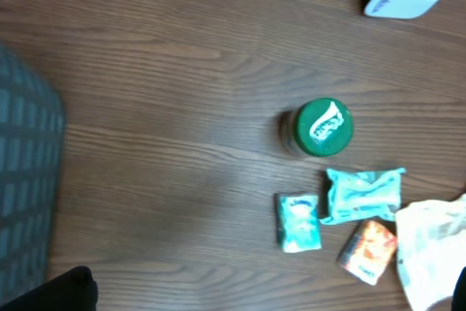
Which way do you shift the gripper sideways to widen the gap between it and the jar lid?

left

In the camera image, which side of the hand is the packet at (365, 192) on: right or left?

right

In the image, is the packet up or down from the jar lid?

down

